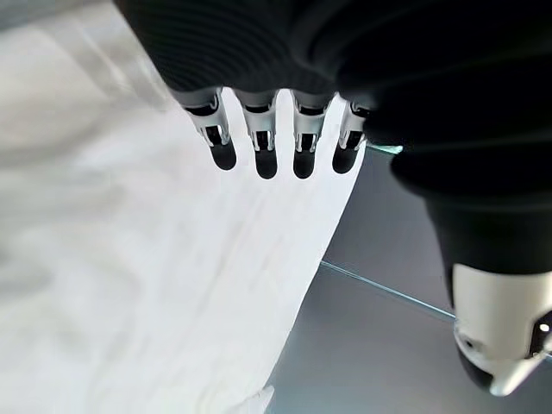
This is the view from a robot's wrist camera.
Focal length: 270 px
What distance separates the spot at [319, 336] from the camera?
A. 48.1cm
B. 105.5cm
B
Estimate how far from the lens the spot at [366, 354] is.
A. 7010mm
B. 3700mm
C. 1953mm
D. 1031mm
D
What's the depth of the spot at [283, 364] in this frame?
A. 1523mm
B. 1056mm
B
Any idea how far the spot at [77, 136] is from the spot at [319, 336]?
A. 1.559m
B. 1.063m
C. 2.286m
B
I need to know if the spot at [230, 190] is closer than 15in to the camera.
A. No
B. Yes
B
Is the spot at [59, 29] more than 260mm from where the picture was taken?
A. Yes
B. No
B
